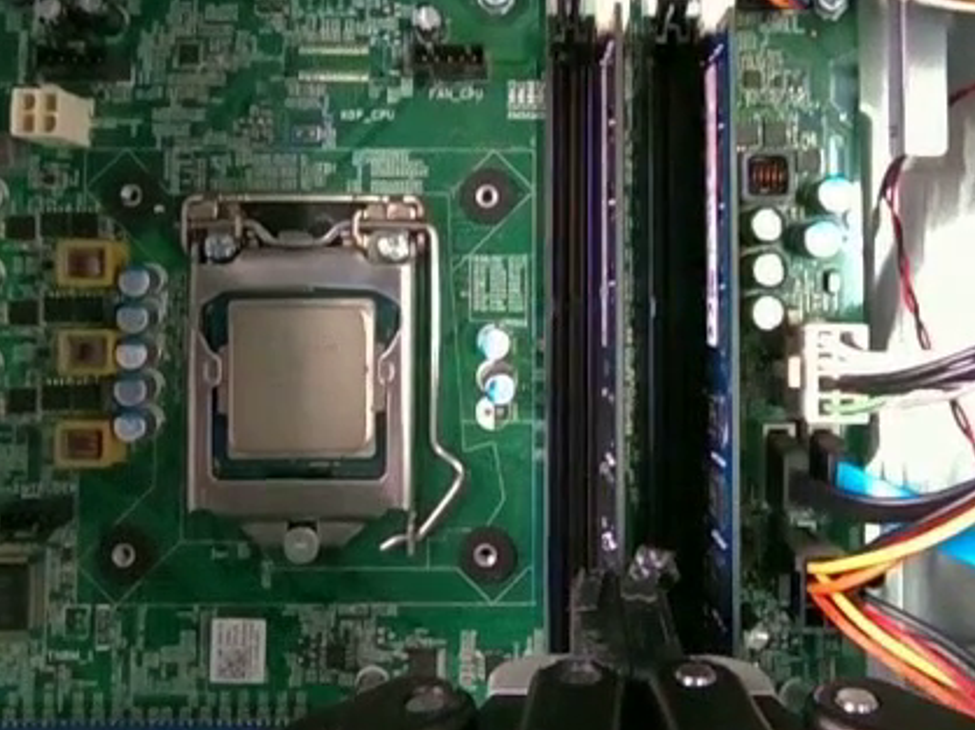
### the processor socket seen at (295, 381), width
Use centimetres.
3 centimeters.

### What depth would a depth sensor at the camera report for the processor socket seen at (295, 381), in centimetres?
19 centimeters.

